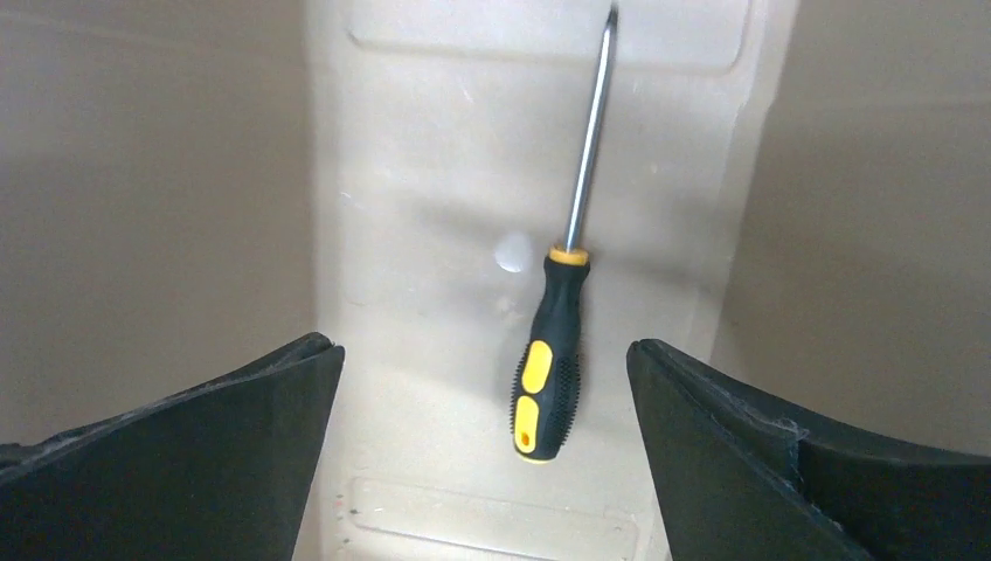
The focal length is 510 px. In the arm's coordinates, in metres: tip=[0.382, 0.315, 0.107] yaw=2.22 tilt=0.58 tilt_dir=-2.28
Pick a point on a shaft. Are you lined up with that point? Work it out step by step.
Shaft: at (607, 53)
Where the gripper would land: (512, 259)
Gap right in the picture ≈ 0.037 m
Gap up in the picture ≈ 0.089 m
Picture right, in the arm's axes = (cos(yaw), sin(yaw)) = (cos(2.22), sin(2.22)) = (-0.605, 0.797)
Picture up, in the arm's axes = (-sin(yaw), cos(yaw)) = (-0.797, -0.605)
Move = gap right × picture right + gap up × picture up = 0.037 × (-0.605, 0.797) + 0.089 × (-0.797, -0.605) = (-0.093, -0.024) m
Target = tip + move = (0.382, 0.315) + (-0.093, -0.024) = (0.289, 0.291) m
Distance to move = √((-0.093)² + (-0.024)²) = 0.096 m
Lined up (within 0.02 m)? 0.096 ≥ 0.02, so no
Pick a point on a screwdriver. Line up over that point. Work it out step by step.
Screwdriver: at (548, 379)
Where the gripper would land: (512, 259)
Gap right in the picture ≈ 0.019 m
Gap up in the picture ≈ -0.047 m
Picture right, in the arm's axes = (cos(yaw), sin(yaw)) = (cos(2.22), sin(2.22)) = (-0.605, 0.797)
Picture up, in the arm's axes = (-sin(yaw), cos(yaw)) = (-0.797, -0.605)
Move = gap right × picture right + gap up × picture up = 0.019 × (-0.605, 0.797) + (-0.047) × (-0.797, -0.605) = (0.026, 0.044) m
Target = tip + move = (0.382, 0.315) + (0.026, 0.044) = (0.408, 0.359) m
Distance to move = √(0.026² + 0.044²) = 0.051 m
Already lined up (within 0.02 m)? 0.051 ≥ 0.02, so no
